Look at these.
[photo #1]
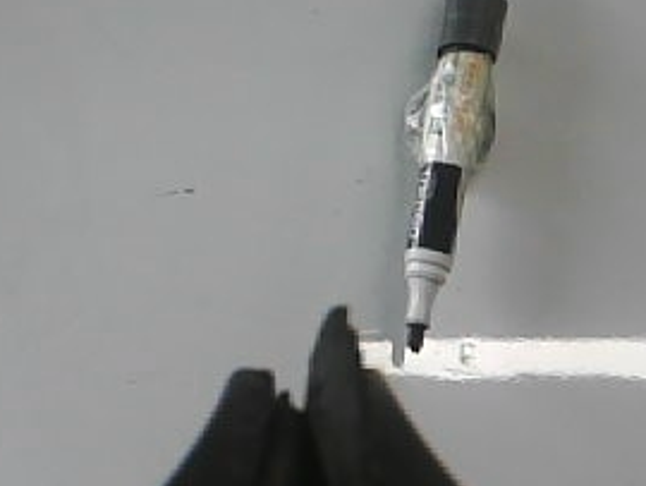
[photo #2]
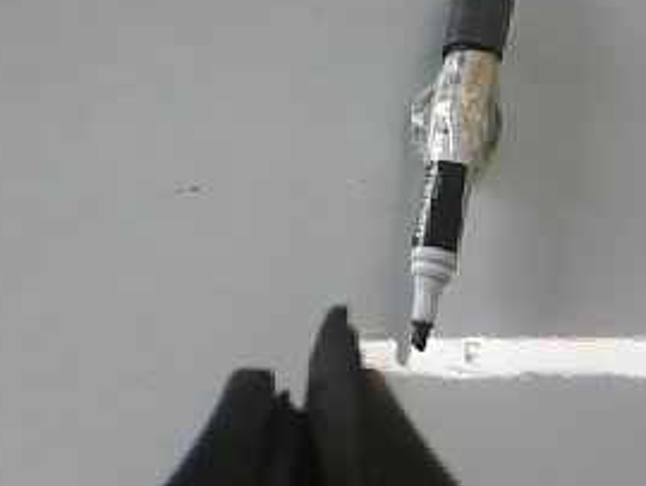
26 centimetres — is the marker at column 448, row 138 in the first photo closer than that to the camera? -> no
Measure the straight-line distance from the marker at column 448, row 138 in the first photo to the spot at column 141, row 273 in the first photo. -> 10.8 centimetres
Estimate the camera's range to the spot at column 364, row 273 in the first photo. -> 38.3 centimetres
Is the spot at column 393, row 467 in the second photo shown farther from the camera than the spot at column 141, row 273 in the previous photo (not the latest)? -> no
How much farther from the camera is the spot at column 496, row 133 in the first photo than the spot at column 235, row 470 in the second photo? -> 29.2 centimetres
